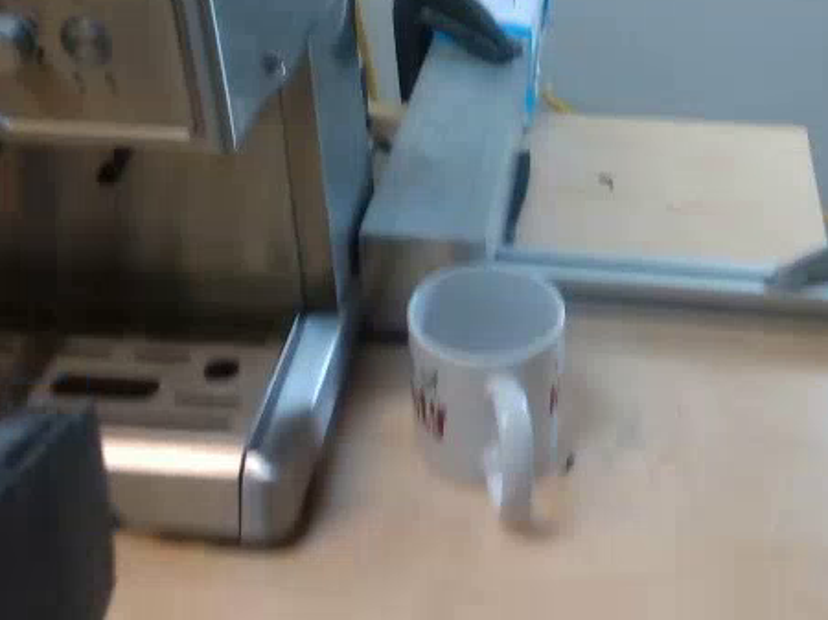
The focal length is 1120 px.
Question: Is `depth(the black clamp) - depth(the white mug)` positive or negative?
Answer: positive

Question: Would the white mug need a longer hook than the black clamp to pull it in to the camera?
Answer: no

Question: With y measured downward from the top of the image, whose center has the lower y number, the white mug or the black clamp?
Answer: the black clamp

